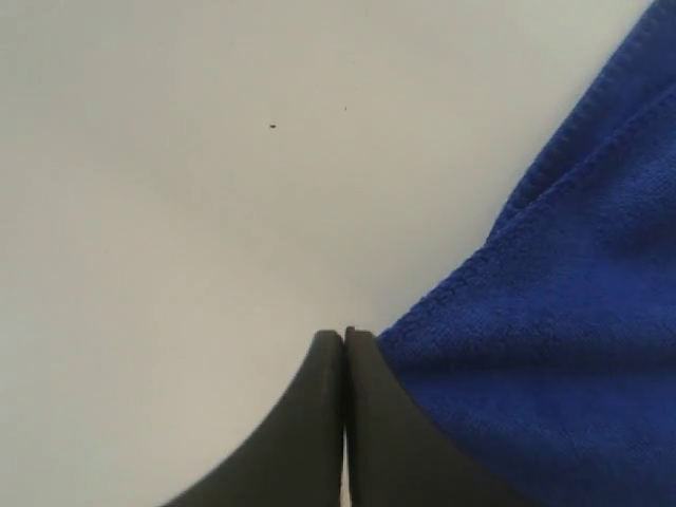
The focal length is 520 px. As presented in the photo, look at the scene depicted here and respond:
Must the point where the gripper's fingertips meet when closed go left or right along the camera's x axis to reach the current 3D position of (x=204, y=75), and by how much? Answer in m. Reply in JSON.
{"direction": "left", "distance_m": 0.046}

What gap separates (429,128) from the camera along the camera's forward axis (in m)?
0.167

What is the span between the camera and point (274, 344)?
0.554 ft

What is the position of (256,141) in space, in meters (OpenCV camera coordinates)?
(-0.027, -0.030, 0.172)

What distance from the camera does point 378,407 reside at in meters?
0.083

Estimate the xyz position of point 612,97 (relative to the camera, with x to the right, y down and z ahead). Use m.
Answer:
(0.085, -0.041, 0.163)

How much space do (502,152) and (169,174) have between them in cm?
10.9

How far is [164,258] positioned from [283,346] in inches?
1.96

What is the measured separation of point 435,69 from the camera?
169 mm

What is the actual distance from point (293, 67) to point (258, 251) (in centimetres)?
6.2

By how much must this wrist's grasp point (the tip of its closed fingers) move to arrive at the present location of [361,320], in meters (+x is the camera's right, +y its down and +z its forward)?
(0.006, -0.003, 0.046)

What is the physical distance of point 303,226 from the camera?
6.66 inches

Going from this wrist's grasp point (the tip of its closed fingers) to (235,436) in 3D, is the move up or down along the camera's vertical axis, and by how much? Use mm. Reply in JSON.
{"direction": "down", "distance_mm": 35}

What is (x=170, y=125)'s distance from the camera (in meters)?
0.176

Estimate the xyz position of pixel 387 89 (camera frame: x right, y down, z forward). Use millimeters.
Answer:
(17, -46, 169)

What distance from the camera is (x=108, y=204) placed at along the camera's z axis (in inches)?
6.95

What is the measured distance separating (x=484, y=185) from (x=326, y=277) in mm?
58

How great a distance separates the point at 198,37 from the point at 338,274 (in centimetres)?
9.3

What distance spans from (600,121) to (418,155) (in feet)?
0.185

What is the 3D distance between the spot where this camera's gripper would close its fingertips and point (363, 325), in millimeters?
46

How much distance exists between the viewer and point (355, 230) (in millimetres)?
167

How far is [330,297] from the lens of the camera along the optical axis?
0.167 m
